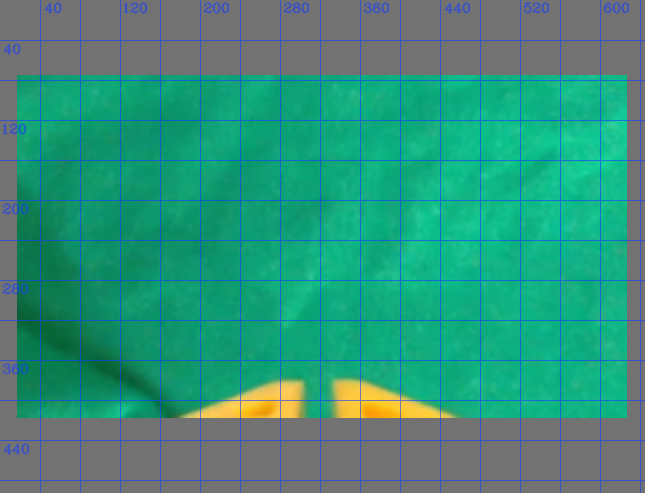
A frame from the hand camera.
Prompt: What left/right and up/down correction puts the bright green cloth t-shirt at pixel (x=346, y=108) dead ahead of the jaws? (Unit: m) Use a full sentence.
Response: The alignment correction needed for the bright green cloth t-shirt at pixel (x=346, y=108) in the tool frame is 0.006 m right and 0.035 m up.

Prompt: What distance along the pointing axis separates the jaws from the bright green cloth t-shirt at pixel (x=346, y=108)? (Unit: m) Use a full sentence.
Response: For the fingertips to be even with the bright green cloth t-shirt at pixel (x=346, y=108), the arm must advance 0.053 m.

